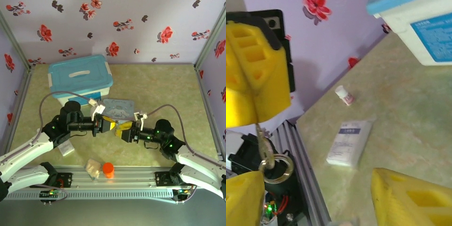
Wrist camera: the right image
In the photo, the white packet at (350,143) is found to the right of the gripper.
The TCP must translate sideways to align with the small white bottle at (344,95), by 0.076 m to the right.
